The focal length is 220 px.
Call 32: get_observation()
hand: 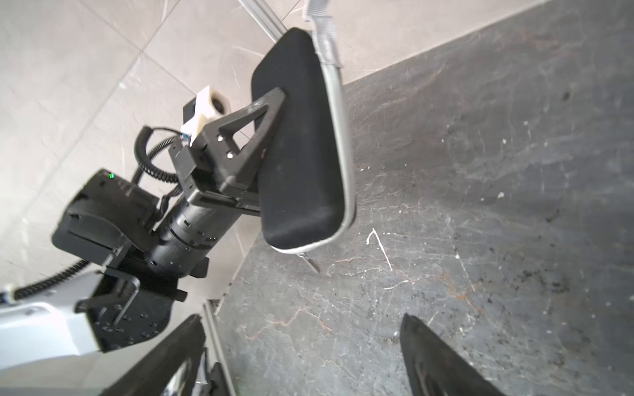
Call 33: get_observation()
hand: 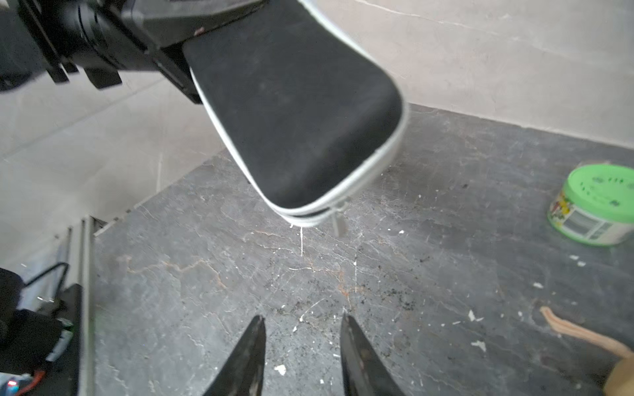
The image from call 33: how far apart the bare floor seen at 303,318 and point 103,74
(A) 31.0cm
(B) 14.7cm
A
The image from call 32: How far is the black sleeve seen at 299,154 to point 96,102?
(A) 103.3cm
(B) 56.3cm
B
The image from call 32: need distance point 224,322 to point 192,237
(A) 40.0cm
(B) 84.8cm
A
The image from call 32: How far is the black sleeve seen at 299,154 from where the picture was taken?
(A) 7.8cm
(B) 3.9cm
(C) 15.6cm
C
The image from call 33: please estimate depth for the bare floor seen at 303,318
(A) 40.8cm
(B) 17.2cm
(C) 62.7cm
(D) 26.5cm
D
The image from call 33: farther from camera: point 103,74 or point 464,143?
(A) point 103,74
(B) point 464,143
B
